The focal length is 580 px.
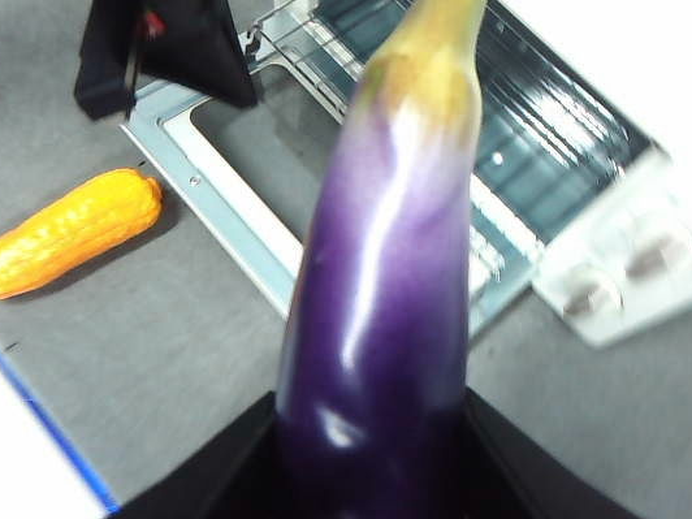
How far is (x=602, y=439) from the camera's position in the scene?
423 mm

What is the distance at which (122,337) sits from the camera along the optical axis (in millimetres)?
408

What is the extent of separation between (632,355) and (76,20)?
1.729ft

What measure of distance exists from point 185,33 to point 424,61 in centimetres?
23.0

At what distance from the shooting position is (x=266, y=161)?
474mm

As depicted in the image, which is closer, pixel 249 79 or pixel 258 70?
pixel 249 79

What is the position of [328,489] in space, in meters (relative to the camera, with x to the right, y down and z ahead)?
(-0.003, 0.035, 0.090)

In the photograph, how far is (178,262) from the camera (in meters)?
0.434

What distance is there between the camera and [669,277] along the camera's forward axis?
31.8 centimetres

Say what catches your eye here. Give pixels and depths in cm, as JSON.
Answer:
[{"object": "eggplant", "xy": [388, 297], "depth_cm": 8.8}]

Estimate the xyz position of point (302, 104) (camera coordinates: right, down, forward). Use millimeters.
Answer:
(-37, -131, 499)

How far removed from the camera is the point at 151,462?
0.381 meters

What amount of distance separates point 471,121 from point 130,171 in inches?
14.72

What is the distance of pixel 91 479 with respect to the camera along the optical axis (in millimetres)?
374

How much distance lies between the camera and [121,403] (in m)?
0.393

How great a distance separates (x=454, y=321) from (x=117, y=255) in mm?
382

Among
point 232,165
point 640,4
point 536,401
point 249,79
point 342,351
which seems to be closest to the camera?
point 342,351

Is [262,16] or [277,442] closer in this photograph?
[277,442]
